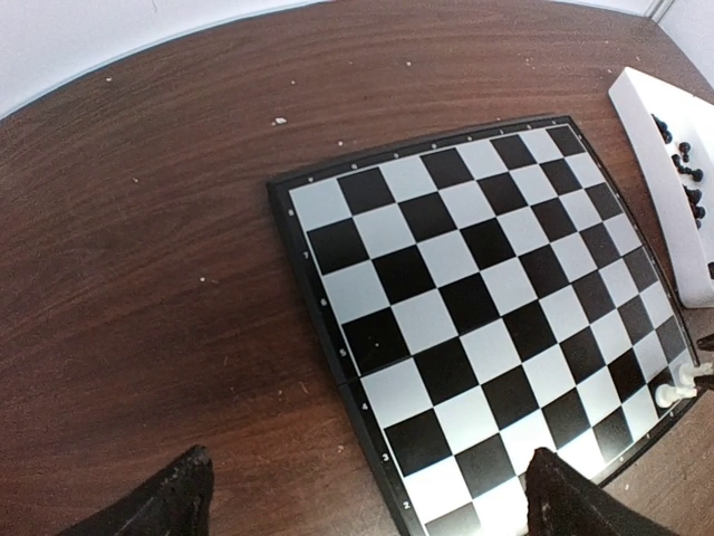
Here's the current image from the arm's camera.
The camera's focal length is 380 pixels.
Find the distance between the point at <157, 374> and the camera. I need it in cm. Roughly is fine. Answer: approximately 21 centimeters
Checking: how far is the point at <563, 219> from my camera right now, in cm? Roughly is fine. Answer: approximately 25 centimeters
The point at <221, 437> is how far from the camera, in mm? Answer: approximately 204 millimeters
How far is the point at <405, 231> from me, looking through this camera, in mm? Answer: approximately 239 millimeters
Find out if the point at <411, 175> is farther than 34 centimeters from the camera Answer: no
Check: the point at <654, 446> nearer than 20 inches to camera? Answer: yes
